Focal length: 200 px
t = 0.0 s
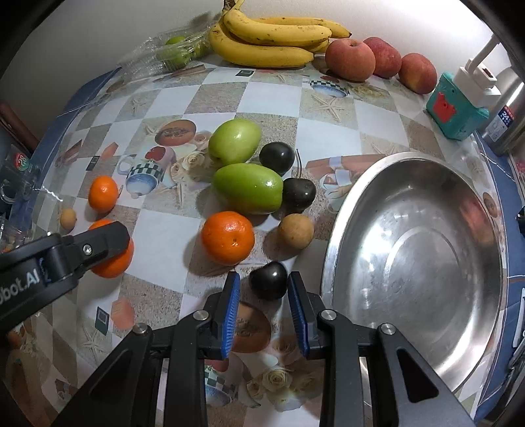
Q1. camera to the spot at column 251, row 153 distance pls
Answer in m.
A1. The depth is 0.156 m.

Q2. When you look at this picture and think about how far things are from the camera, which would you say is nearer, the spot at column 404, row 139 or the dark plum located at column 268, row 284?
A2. The nearer one is the dark plum located at column 268, row 284.

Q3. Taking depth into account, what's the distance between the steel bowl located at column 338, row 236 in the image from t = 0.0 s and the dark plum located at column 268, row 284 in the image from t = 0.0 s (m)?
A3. approx 0.052 m

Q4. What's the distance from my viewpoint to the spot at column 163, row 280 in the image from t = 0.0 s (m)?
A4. Somewhere near 0.147 m.

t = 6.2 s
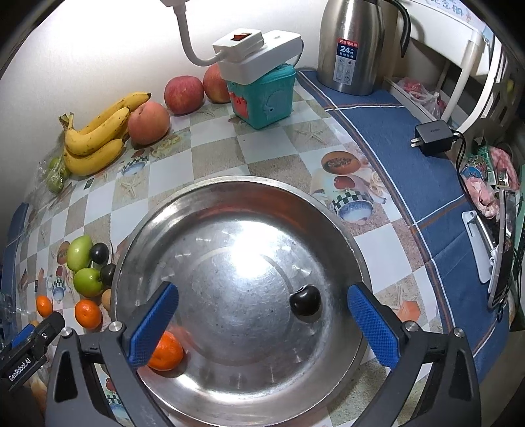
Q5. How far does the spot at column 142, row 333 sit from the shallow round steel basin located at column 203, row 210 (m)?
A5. Approximately 0.152 m.

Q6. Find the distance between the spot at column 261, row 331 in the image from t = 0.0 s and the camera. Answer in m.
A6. About 0.133 m from the camera.

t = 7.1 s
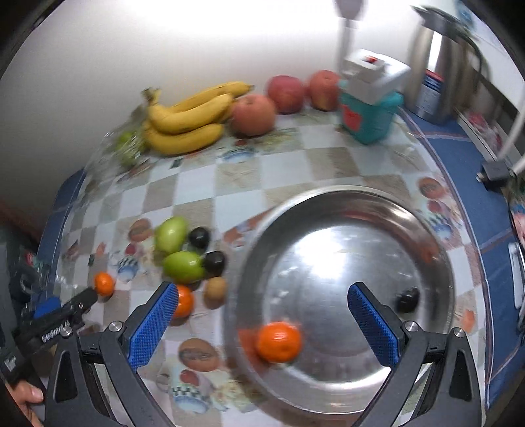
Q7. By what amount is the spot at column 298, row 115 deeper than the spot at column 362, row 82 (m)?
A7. by 0.156 m

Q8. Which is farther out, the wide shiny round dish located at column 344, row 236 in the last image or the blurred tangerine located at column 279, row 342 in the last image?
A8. That would be the wide shiny round dish.

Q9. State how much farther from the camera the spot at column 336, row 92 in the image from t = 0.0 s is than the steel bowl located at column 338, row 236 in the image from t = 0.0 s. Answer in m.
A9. 0.084 m more distance.

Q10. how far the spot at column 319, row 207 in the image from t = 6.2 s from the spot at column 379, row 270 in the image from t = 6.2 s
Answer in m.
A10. roughly 0.091 m

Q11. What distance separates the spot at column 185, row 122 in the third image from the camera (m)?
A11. 0.286 m from the camera.

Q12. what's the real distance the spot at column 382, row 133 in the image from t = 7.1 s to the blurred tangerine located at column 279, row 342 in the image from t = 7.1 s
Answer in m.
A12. Approximately 0.316 m.

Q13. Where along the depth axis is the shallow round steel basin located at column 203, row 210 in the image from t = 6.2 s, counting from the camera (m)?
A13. It's about 0.202 m away.

